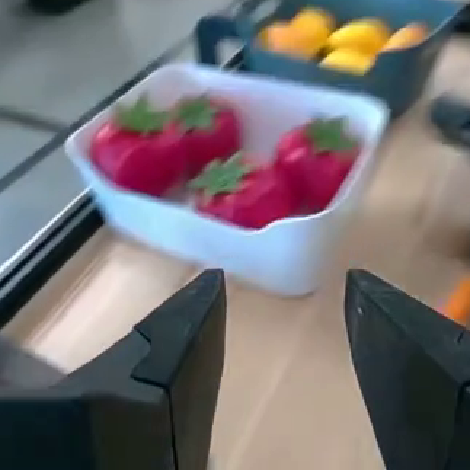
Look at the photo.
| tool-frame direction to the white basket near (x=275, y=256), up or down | down |
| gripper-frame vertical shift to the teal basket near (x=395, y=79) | up 2.3 cm |
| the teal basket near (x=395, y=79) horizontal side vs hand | right |
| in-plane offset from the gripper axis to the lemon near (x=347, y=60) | right 8.4 cm, up 3.8 cm |
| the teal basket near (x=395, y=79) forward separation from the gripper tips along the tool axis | 34.1 cm |
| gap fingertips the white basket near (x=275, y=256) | 17.5 cm |
